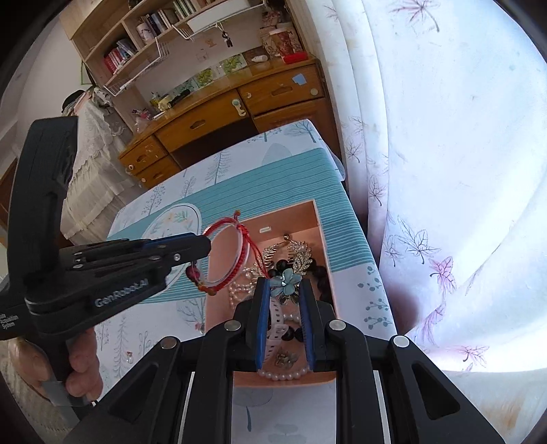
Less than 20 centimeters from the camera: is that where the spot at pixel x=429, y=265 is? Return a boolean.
false

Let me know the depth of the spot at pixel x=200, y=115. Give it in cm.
Maybe 80.2 centimeters.

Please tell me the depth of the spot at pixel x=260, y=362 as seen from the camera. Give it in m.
I'd estimate 0.068 meters.

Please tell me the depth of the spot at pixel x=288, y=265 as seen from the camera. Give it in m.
That's 0.223 meters.

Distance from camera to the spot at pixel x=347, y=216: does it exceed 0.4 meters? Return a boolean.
false

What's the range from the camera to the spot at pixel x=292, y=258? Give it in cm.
It's 22.6 centimeters away.

